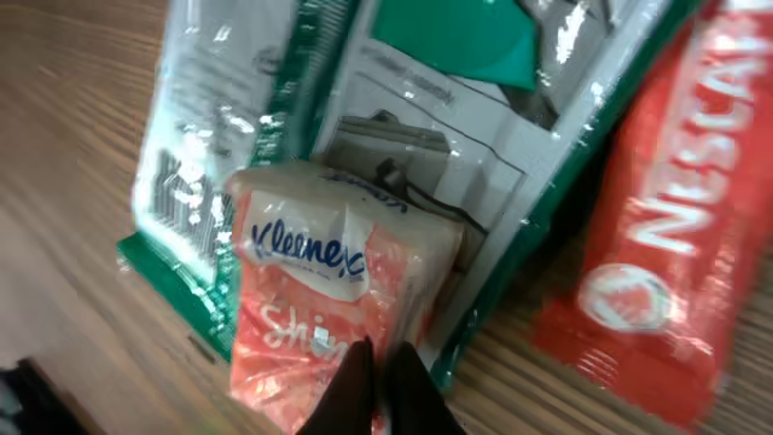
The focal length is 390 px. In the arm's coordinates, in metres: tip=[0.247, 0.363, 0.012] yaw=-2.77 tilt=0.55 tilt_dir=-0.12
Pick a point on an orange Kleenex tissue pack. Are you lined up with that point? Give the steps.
Orange Kleenex tissue pack: pixel (326, 290)
Going straight down, the gripper lands at: (401, 341)
Gap right in the image ~ -0.009 m
Gap up in the image ~ 0.019 m
Image right, in the arm's axes = (cos(yaw), sin(yaw)) = (cos(-2.77), sin(-2.77)) = (-0.932, -0.363)
Image up, in the arm's axes = (-sin(yaw), cos(yaw)) = (0.363, -0.932)
Move = gap right * image right + gap up * image up = -0.009 * (-0.932, -0.363) + 0.019 * (0.363, -0.932) = (0.015, -0.014) m
New position = tip + move = (0.247, 0.363) + (0.015, -0.014) = (0.262, 0.349) m
Length of the move = sqrt(0.015**2 + (-0.014)**2) = 0.021 m
Lined up (within 0.02 m)? 0.021 >= 0.02, so no
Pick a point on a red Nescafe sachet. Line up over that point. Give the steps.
Red Nescafe sachet: pixel (676, 230)
Going straight down, the gripper lands at: (401, 341)
Gap right in the image ~ 0.056 m
Gap up in the image ~ 0.037 m
Image right, in the arm's axes = (cos(yaw), sin(yaw)) = (cos(-2.77), sin(-2.77)) = (-0.932, -0.363)
Image up, in the arm's axes = (-sin(yaw), cos(yaw)) = (0.363, -0.932)
Move = gap right * image right + gap up * image up = 0.056 * (-0.932, -0.363) + 0.037 * (0.363, -0.932) = (-0.039, -0.055) m
New position = tip + move = (0.247, 0.363) + (-0.039, -0.055) = (0.208, 0.308) m
Length of the move = sqrt((-0.039)**2 + (-0.055)**2) = 0.067 m
Lined up before moving (within 0.02 m)? 0.067 >= 0.02, so no
